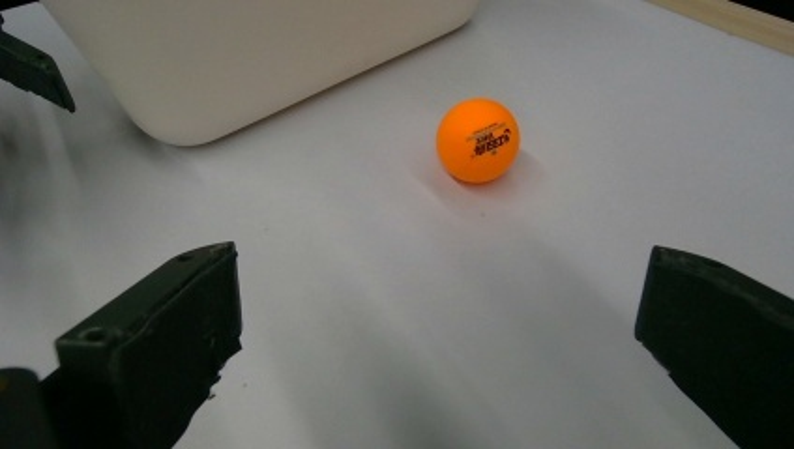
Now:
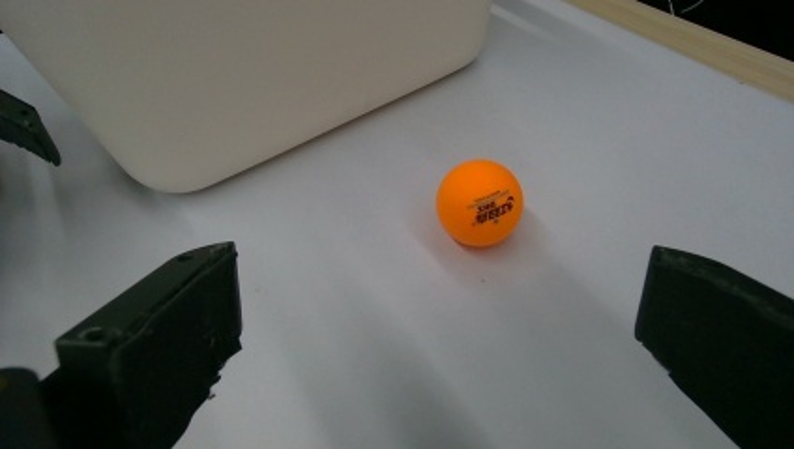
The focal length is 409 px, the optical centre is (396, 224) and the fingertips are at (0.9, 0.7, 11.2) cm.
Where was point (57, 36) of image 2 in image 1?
out of view
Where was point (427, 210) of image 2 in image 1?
[427, 152]
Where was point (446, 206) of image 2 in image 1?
[445, 143]
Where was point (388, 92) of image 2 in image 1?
[387, 49]
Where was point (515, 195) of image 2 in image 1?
[512, 128]
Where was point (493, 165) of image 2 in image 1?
[490, 102]
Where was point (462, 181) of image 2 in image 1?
[460, 117]
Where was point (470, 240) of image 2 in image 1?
[469, 176]
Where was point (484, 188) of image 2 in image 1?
[482, 121]
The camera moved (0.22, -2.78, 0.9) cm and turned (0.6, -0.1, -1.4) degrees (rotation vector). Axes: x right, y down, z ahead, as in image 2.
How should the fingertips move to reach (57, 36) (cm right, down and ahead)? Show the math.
Match in image 1: out of view, so can't triangulate
Depth by eye ≈ 14.5 cm
Right of the camera ≈ -12.2 cm
Down from the camera ≈ -6.7 cm
Offset = (right, down, depth) - fingertips = (-12.2, -6.7, 14.5) - (0.9, 0.7, 11.2) = (-13.1, -7.4, 3.3) cm
Between the fingers? no
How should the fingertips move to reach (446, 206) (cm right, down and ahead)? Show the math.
Match in image 1: (445, 143)
Lens distortion: small
Corrected for the turn = (445, 143) rotated by (-0.6, 0.1, 1.4) degrees = (448, 149)
Disparity in y = 149 - 206 = -57 px
Pixels from centre = 149 - 224 = -75 px
Depth = (focal length · move down - pixels from centre · move ahead) / disparity = (409 · (-2.78) - (-75) · 0.9) / (-57) = (-1137.02 - (-67.5)) / (-57) = -1069.52 / (-57) = 18.8 cm
Right of the camera = (x - centre x) · depth / focal length = (446 - 396) · 18.8 / 409 = 2.3 cm
Down from the camera = (y - centre y) · depth / focal length = (206 - 224) · 18.8 / 409 = -0.8 cm
Offset = (right, down, depth) - fingertips = (2.3, -0.8, 18.8) - (0.9, 0.7, 11.2) = (1.4, -1.5, 7.6) cm
Between the fingers? no
